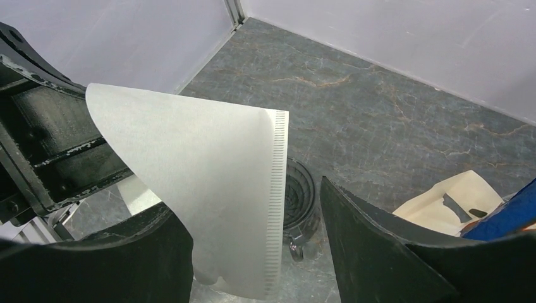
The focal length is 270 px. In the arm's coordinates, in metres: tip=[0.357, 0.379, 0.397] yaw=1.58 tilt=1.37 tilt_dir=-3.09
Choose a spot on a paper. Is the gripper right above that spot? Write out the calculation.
Paper: pixel (201, 148)
Spot straight below the gripper: (305, 258)
Error right in the image ≈ -0.025 m
Error up in the image ≈ 0.010 m
Image right, in the arm's axes = (cos(yaw), sin(yaw)) = (cos(1.58), sin(1.58)) = (-0.009, 1.000)
Image up, in the arm's axes = (-sin(yaw), cos(yaw)) = (-1.000, -0.009)
Move = error right · image right + error up · image up = -0.025 · (-0.009, 1.000) + 0.010 · (-1.000, -0.009) = (-0.010, -0.025) m
Target = tip + move = (0.357, 0.379) + (-0.010, -0.025) = (0.347, 0.354) m
Distance to move = √((-0.010)² + (-0.025)²) = 0.027 m
Lined up (within 0.02 m)? 0.027 ≥ 0.02, so no
